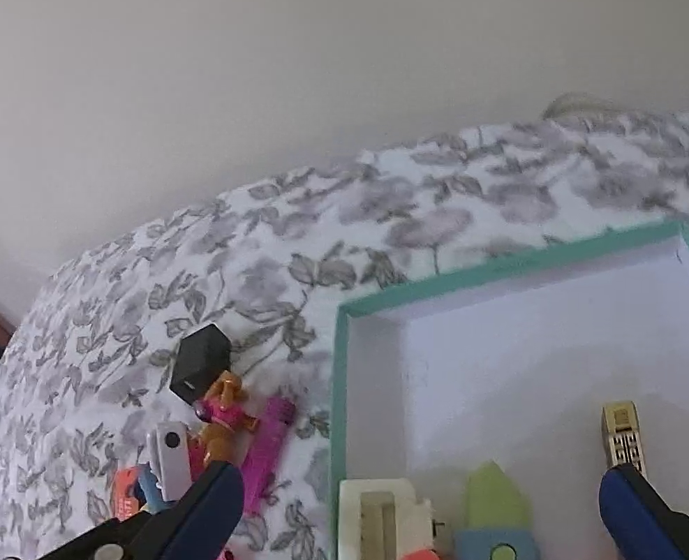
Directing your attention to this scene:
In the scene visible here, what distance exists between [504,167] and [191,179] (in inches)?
17.38

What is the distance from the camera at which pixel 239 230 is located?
0.474 meters

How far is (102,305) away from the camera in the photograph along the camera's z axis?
0.535 meters

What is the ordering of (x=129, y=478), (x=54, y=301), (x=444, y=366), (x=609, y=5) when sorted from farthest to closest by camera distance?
(x=54, y=301) > (x=609, y=5) > (x=129, y=478) > (x=444, y=366)

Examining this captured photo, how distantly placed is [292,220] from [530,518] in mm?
349

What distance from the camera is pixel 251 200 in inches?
20.12

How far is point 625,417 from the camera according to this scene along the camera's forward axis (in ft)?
0.514

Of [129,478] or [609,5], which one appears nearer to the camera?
[129,478]

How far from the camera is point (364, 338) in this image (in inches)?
10.93

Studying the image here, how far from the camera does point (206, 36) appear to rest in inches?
17.34

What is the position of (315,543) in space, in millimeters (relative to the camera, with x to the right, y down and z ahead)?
(-21, 143, 205)

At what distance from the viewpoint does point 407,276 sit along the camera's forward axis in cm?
30.8

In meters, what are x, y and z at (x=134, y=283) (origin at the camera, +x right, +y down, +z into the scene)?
(-0.280, -0.003, 0.523)

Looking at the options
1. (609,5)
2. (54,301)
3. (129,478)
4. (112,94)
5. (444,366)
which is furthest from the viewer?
(54,301)

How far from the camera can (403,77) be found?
43.1 centimetres

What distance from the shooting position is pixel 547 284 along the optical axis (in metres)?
0.249

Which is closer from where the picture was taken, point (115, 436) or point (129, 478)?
point (129, 478)

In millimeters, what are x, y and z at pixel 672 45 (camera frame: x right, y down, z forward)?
(318, -265, 300)

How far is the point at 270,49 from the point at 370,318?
350mm

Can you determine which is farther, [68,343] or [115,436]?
[68,343]

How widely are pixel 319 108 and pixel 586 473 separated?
454 millimetres

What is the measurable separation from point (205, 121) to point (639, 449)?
0.570 meters

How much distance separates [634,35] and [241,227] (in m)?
0.473
